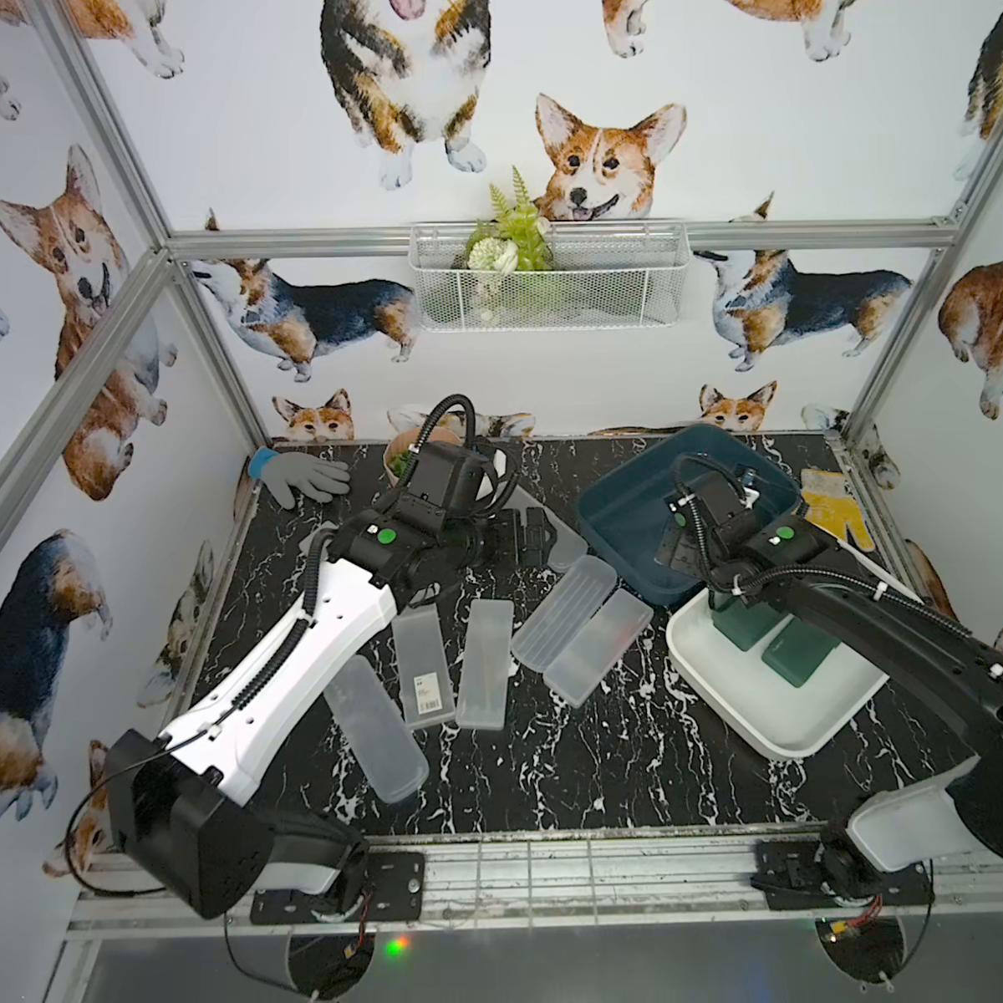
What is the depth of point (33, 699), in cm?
68.9
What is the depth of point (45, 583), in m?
0.700
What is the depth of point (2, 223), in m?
0.663
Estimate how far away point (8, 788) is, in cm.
64.7
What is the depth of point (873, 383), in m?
1.167
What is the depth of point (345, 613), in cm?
48.6
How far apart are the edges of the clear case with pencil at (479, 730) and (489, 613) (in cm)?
17.6
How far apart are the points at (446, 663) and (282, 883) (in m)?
0.400
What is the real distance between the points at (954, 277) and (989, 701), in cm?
80.7
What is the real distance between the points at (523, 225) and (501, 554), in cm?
45.3
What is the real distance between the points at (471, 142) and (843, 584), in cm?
74.5
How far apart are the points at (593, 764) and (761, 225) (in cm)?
83.5
